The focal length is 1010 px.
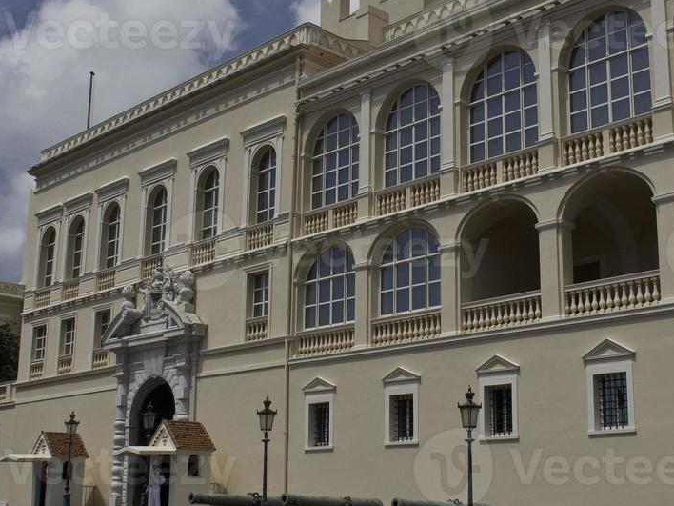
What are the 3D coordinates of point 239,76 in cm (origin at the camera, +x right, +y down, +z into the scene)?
(-295, -539, 3148)

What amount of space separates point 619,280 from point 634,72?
4.44m

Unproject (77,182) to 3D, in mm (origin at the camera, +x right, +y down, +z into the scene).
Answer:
(-9669, -2630, 39080)

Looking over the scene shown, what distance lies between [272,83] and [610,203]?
1171cm

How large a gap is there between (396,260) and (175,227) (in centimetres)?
1015

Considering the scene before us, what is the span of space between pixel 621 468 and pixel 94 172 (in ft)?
81.9

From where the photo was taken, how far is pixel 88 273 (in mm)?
37014

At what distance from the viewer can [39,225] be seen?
134ft

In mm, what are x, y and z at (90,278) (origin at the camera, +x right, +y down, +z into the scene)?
(-8683, 928, 36837)

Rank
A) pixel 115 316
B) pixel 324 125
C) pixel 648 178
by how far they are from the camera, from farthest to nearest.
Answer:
pixel 115 316, pixel 324 125, pixel 648 178

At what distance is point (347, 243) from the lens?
26833mm

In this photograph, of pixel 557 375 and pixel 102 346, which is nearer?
pixel 557 375

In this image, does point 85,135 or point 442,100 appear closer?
point 442,100

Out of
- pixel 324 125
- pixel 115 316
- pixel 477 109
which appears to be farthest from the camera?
pixel 115 316

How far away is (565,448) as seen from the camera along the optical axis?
66.1 ft

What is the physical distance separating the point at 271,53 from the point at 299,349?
29.3ft

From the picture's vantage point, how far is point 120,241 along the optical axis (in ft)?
118

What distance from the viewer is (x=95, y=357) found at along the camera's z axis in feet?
117

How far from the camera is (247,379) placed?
28973 mm

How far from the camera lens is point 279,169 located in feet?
96.6

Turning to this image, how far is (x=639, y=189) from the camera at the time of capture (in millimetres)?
22210

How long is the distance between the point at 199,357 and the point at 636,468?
15688 mm

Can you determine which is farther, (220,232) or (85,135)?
(85,135)
